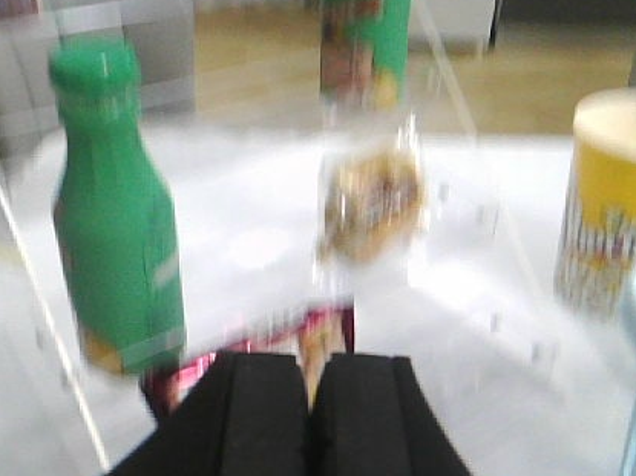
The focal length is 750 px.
Input: At what distance from the camera does the point at [180, 345] appear?
Output: Close to 45.5 cm.
Input: From the camera's point of view, is the point at [376, 433] more than 14 cm away? Answer yes or no.
Output: No
Input: Of the two, the point at [106, 361] and the point at [414, 355], which is closest to the camera?
Output: That's the point at [106, 361].
